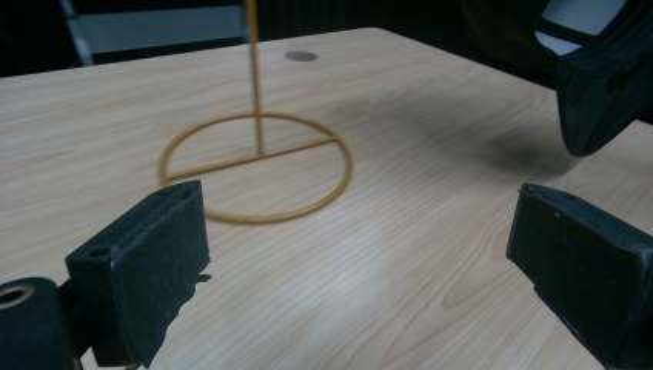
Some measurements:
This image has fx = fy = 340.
i need the depth for the spot at (298, 339)
A: 0.168 m
B: 0.248 m
C: 0.538 m
D: 0.365 m
Answer: A
How far is the spot at (354, 256) from me, looking through this camera?
A: 0.213 m
B: 0.056 m
C: 0.109 m
D: 0.417 m
Answer: A
is the spot at (76, 73) nearer to camera compared to the spot at (5, 190)
A: Yes
B: No
Answer: B
Quick sanity check: the spot at (230, 265) more than 0.08 m out from the camera?
A: Yes
B: No
Answer: A
What's the distance to the spot at (347, 167) from the camera position?
A: 0.166 m
B: 0.284 m
Answer: B
Along the viewing direction, how far away is the spot at (262, 77)?
A: 0.236 m
B: 0.784 m
C: 0.430 m
D: 1.427 m
Answer: C
Between the spot at (354, 256) and the spot at (347, 167), how far is it?
A: 0.011 m
B: 0.046 m
C: 0.023 m
D: 0.093 m
Answer: D
